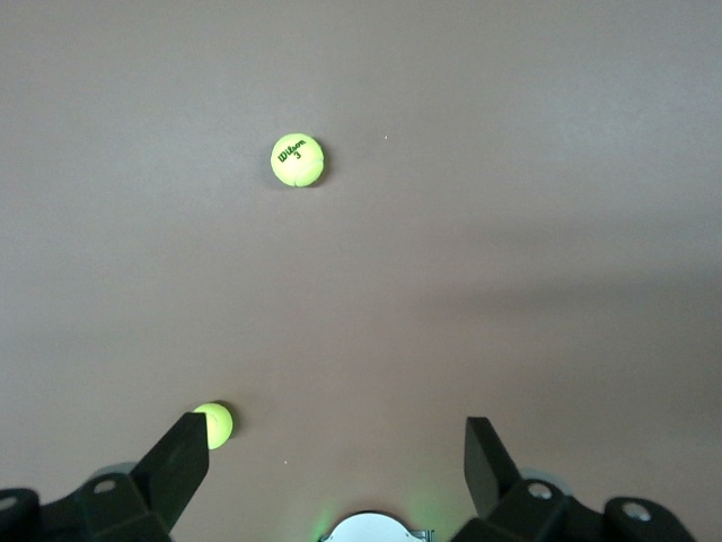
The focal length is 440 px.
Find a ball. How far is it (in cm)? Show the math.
Position in the image: (297, 157)
Opposite edges: (271, 160), (323, 160)
Size in the image = 323 - 271 = 52 px
Physical size ~ 6.7 cm
Depth = focal length * physical size / size in the image = 440 * 6.7 / 52 = 56.7 cm
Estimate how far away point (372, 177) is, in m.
0.619
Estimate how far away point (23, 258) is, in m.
0.664
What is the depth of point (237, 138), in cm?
61.5
